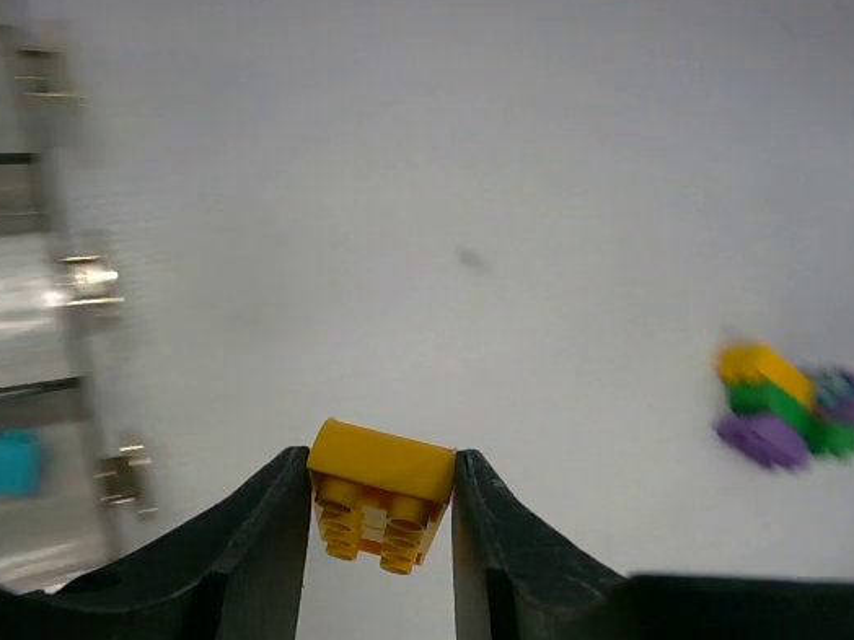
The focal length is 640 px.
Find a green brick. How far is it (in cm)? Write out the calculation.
Position in the image: (748, 398)
Endpoints: (727, 388), (810, 417)
Apparent size = sqrt((810 - 727)**2 + (417 - 388)**2) = 88 px
Real size ~ 5.9 cm
Depth = focal length * real size / apparent size = 640 * 5.9 / 88 = 42.9 cm
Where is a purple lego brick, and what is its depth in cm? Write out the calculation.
Position in the image: (761, 437)
Endpoints: (728, 414), (806, 465)
Apparent size = sqrt((806 - 728)**2 + (465 - 414)**2) = 93 px
Real size ~ 6.3 cm
Depth = focal length * real size / apparent size = 640 * 6.3 / 93 = 43.4 cm
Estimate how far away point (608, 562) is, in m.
0.399
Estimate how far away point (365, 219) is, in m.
0.335
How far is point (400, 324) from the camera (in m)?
0.342
